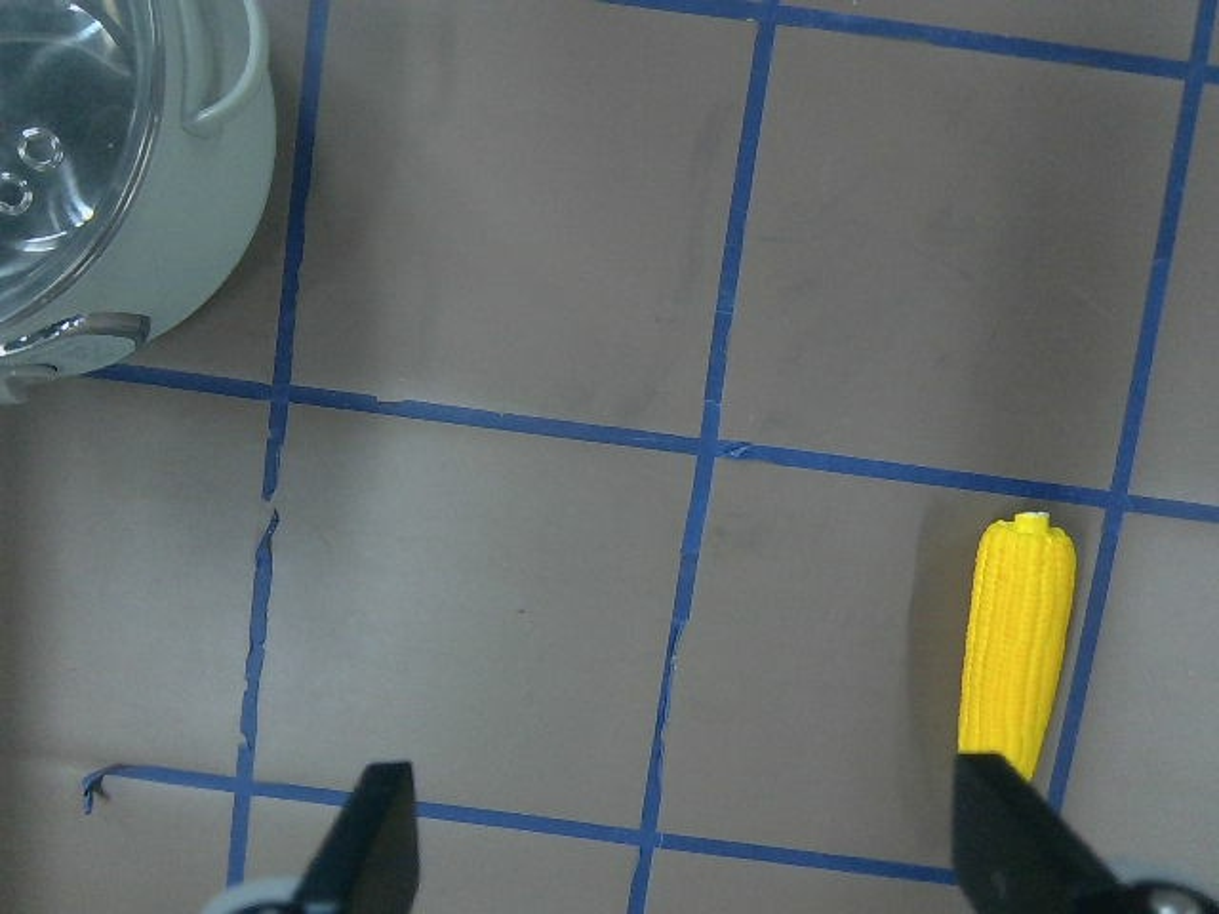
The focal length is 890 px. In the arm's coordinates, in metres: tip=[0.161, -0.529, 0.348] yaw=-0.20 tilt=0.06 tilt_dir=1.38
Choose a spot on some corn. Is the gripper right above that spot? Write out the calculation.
Corn: pixel (1025, 556)
Spot straight below the gripper: (640, 532)
Offset right in the image ≈ 0.200 m
Offset up in the image ≈ -0.011 m
Image right, in the arm's axes = (cos(yaw), sin(yaw)) = (cos(-0.20), sin(-0.20)) = (0.980, -0.199)
Image up, in the arm's axes = (-sin(yaw), cos(yaw)) = (0.199, 0.980)
Move = offset right · image right + offset up · image up = 0.200 · (0.980, -0.199) + (-0.011) · (0.199, 0.980) = (0.194, -0.051) m
Target = tip + move = (0.161, -0.529) + (0.194, -0.051) = (0.355, -0.580) m
Length of the move = √(0.194² + (-0.051)²) = 0.201 m
Lined up (within 0.02 m)? 0.201 ≥ 0.02, so no
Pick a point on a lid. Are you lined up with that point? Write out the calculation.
Lid: pixel (79, 61)
Spot straight below the gripper: (640, 532)
Offset right in the image ≈ -0.258 m
Offset up in the image ≈ 0.236 m
Image right, in the arm's axes = (cos(yaw), sin(yaw)) = (cos(-0.20), sin(-0.20)) = (0.980, -0.199)
Image up, in the arm's axes = (-sin(yaw), cos(yaw)) = (0.199, 0.980)
Move = offset right · image right + offset up · image up = -0.258 · (0.980, -0.199) + 0.236 · (0.199, 0.980) = (-0.206, 0.283) m
Target = tip + move = (0.161, -0.529) + (-0.206, 0.283) = (-0.045, -0.246) m
Length of the move = √((-0.206)² + 0.283²) = 0.350 m
Lined up (within 0.02 m)? 0.350 ≥ 0.02, so no
